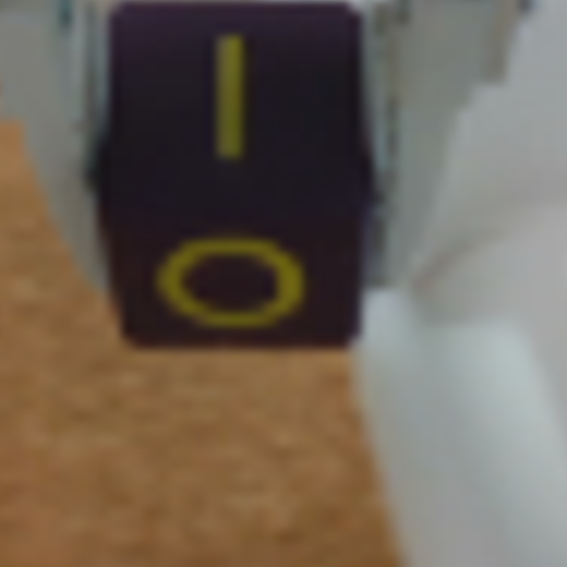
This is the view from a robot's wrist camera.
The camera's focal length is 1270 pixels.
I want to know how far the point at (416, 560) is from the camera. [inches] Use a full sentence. The point at (416, 560) lies at roughly 9.4 inches from the camera.
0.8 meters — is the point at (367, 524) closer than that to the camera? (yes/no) Yes
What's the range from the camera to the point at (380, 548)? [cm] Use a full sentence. The z-distance from the camera to the point at (380, 548) is 33.6 centimeters.
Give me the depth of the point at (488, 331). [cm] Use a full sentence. The distance from the camera to the point at (488, 331) is 38.3 centimeters.
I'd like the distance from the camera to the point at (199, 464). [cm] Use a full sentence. In camera coordinates, the point at (199, 464) has a depth of 35.0 centimeters.
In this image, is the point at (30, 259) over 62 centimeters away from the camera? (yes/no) No
